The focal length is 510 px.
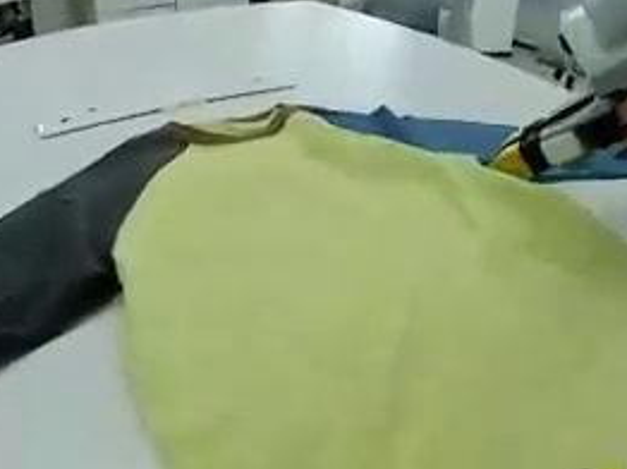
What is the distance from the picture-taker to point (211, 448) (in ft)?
0.613

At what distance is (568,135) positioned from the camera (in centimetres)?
32.1

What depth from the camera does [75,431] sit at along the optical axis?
0.185 meters

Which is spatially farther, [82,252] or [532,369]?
[82,252]

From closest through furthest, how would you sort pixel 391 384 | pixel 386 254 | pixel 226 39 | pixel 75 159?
pixel 391 384
pixel 386 254
pixel 75 159
pixel 226 39

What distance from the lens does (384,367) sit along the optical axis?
22.9cm

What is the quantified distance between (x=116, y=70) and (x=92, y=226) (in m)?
0.404

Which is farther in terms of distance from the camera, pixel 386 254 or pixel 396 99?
pixel 396 99

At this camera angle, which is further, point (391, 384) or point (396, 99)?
point (396, 99)

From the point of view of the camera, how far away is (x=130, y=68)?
0.631 metres

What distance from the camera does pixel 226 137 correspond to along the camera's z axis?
0.420m

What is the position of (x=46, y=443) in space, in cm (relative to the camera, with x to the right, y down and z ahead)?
(-11.1, 8.7, 17.8)

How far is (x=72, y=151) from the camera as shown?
407 mm

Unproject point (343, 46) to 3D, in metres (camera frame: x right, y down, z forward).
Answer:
(0.052, -0.304, 0.780)

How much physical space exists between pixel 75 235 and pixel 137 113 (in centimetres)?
23.2

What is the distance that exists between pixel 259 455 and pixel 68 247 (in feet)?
0.585

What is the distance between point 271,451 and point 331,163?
25.2 centimetres

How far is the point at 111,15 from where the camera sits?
1992 millimetres

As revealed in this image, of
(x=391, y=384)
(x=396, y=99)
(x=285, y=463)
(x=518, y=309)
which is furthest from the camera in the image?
(x=396, y=99)

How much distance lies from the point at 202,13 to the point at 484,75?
0.619 m

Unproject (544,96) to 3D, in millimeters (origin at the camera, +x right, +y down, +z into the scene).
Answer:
(336, -202, 662)

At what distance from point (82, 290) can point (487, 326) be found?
219 millimetres

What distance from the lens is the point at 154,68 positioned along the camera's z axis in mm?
629
